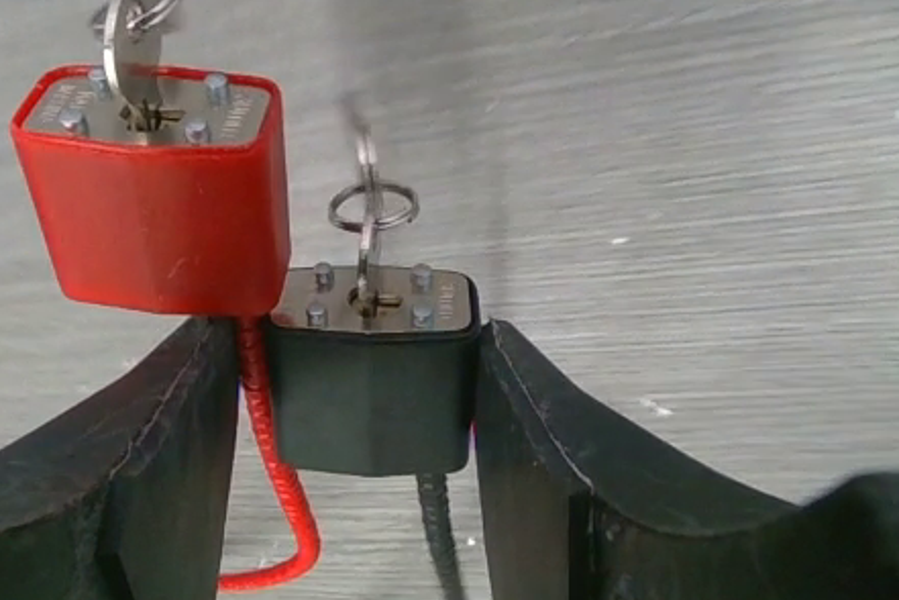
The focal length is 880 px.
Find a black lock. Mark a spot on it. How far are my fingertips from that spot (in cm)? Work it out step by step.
Where the fingertips would meet: at (357, 337), depth ≈ 14.9 cm
Black lock: at (374, 366), depth ≈ 13.7 cm
Forward = object depth - fingertip depth = 13.7 - 14.9 = -1.2 cm
Right of the fingertips ≈ 0.3 cm
Down from the fingertips ≈ 0.3 cm
Total distance = √(forward² + right² + down²) = √((-1.2)² + 0.3² + 0.3²) = 1.3 cm
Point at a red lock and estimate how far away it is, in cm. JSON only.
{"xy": [157, 192], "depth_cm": 11.4}
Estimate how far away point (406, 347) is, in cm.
13.6
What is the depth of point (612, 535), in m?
0.067
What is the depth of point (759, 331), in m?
0.238
